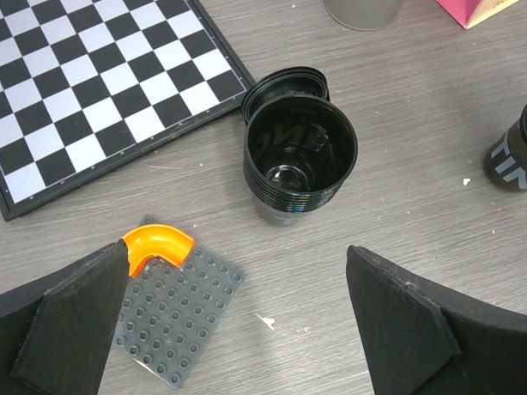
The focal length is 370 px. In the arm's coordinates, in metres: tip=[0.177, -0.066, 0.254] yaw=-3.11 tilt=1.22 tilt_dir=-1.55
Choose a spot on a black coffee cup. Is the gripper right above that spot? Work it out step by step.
Black coffee cup: at (299, 145)
Spot straight below the gripper: (236, 308)
Offset right in the picture ≈ 0.061 m
Offset up in the picture ≈ 0.144 m
Picture right, in the arm's axes = (cos(yaw), sin(yaw)) = (cos(-3.11), sin(-3.11)) = (-1.000, -0.032)
Picture up, in the arm's axes = (-sin(yaw), cos(yaw)) = (0.032, -1.000)
Move = offset right · picture right + offset up · picture up = 0.061 · (-1.000, -0.032) + 0.144 · (0.032, -1.000) = (-0.056, -0.146) m
New position = tip + move = (0.177, -0.066) + (-0.056, -0.146) = (0.121, -0.212) m
Distance to move = √((-0.056)² + (-0.146)²) = 0.156 m
Lined up (within 0.02 m)? 0.156 ≥ 0.02, so no
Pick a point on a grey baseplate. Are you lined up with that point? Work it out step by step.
Grey baseplate: at (178, 298)
Spot straight below the gripper: (236, 308)
Offset right in the picture ≈ -0.059 m
Offset up in the picture ≈ 0.009 m
Picture right, in the arm's axes = (cos(yaw), sin(yaw)) = (cos(-3.11), sin(-3.11)) = (-1.000, -0.032)
Picture up, in the arm's axes = (-sin(yaw), cos(yaw)) = (0.032, -1.000)
Move = offset right · picture right + offset up · picture up = -0.059 · (-1.000, -0.032) + 0.009 · (0.032, -1.000) = (0.059, -0.007) m
New position = tip + move = (0.177, -0.066) + (0.059, -0.007) = (0.236, -0.073) m
Distance to move = √(0.059² + (-0.007)²) = 0.059 m
Lined up (within 0.02 m)? 0.059 ≥ 0.02, so no
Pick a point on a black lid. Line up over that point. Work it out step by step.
Black lid: at (294, 81)
Spot straight below the gripper: (236, 308)
Offset right in the picture ≈ 0.062 m
Offset up in the picture ≈ 0.232 m
Picture right, in the arm's axes = (cos(yaw), sin(yaw)) = (cos(-3.11), sin(-3.11)) = (-1.000, -0.032)
Picture up, in the arm's axes = (-sin(yaw), cos(yaw)) = (0.032, -1.000)
Move = offset right · picture right + offset up · picture up = 0.062 · (-1.000, -0.032) + 0.232 · (0.032, -1.000) = (-0.055, -0.234) m
New position = tip + move = (0.177, -0.066) + (-0.055, -0.234) = (0.122, -0.300) m
Distance to move = √((-0.055)² + (-0.234)²) = 0.240 m
Lined up to begin with (within 0.02 m)? 0.240 ≥ 0.02, so no
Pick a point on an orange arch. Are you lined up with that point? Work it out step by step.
Orange arch: at (155, 240)
Spot straight below the gripper: (236, 308)
Offset right in the picture ≈ -0.081 m
Offset up in the picture ≈ 0.064 m
Picture right, in the arm's axes = (cos(yaw), sin(yaw)) = (cos(-3.11), sin(-3.11)) = (-1.000, -0.032)
Picture up, in the arm's axes = (-sin(yaw), cos(yaw)) = (0.032, -1.000)
Move = offset right · picture right + offset up · picture up = -0.081 · (-1.000, -0.032) + 0.064 · (0.032, -1.000) = (0.083, -0.061) m
New position = tip + move = (0.177, -0.066) + (0.083, -0.061) = (0.260, -0.127) m
Distance to move = √(0.083² + (-0.061)²) = 0.103 m
Lined up (within 0.02 m)? 0.103 ≥ 0.02, so no
